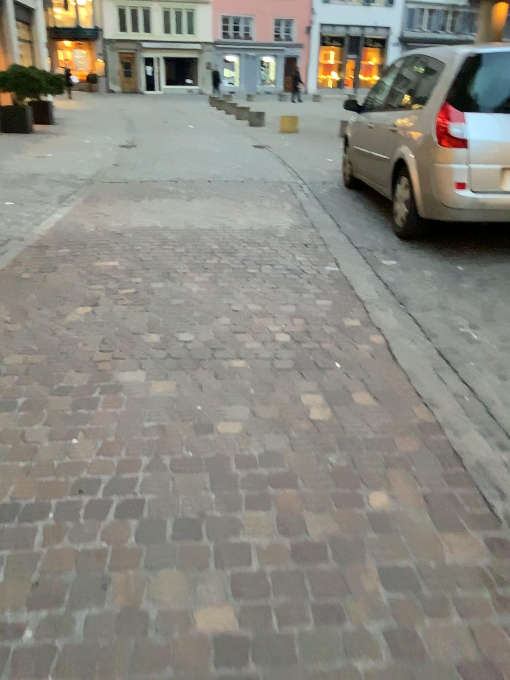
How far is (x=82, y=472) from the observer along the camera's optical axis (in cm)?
197

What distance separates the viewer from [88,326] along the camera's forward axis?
316 cm

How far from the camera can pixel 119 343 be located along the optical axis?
295cm

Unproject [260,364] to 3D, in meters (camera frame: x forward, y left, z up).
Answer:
(2.78, -0.03, -0.16)

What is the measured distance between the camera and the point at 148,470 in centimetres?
199

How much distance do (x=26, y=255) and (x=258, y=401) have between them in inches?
119

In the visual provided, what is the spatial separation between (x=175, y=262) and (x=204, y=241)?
0.62 metres

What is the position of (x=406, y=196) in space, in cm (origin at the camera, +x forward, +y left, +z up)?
(488, -133, 118)

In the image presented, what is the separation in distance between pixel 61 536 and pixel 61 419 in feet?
2.24

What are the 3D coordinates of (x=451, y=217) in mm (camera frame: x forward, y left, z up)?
(4445, -1566, 909)

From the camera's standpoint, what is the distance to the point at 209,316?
3312 mm

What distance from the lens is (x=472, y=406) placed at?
8.19 ft

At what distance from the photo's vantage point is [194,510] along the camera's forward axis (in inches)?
71.2

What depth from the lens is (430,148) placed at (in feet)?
14.6

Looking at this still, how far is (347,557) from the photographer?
164cm

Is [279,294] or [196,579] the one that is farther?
[279,294]

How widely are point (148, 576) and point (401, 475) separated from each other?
957 millimetres

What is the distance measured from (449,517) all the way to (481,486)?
0.80ft

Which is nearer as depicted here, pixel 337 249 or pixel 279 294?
pixel 279 294

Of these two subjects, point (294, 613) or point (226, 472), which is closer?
point (294, 613)

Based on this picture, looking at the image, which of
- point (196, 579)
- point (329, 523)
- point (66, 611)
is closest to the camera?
point (66, 611)

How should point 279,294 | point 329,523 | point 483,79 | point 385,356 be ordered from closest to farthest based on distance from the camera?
point 329,523
point 385,356
point 279,294
point 483,79

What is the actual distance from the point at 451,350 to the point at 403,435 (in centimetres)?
94
